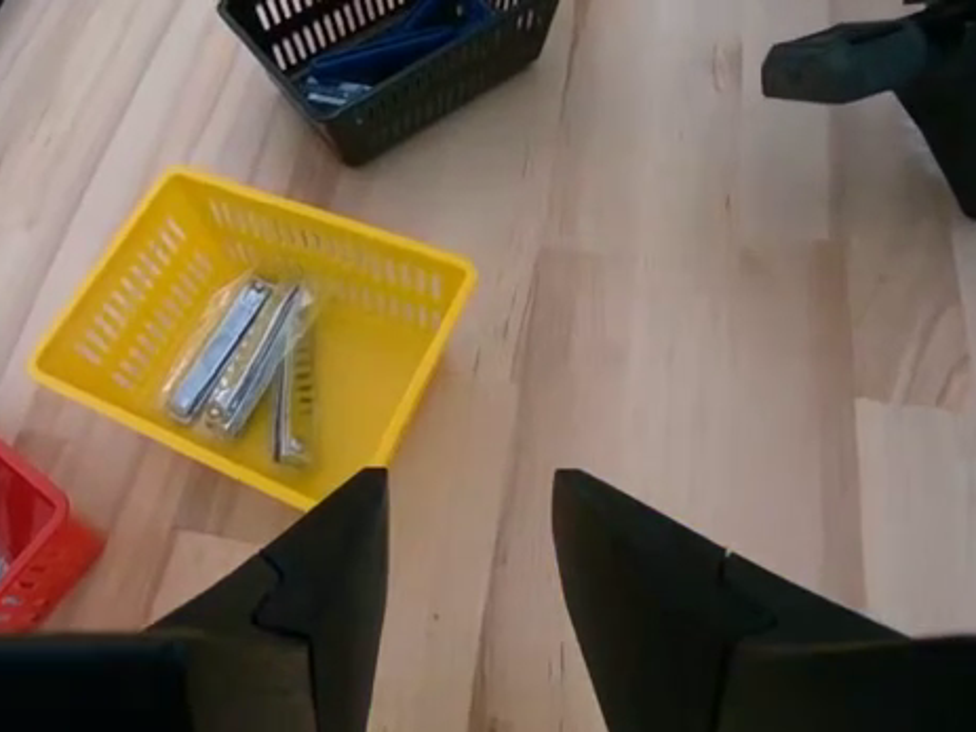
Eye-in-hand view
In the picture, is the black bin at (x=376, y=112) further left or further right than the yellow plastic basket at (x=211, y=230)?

right

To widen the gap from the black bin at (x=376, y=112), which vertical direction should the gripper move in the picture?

down

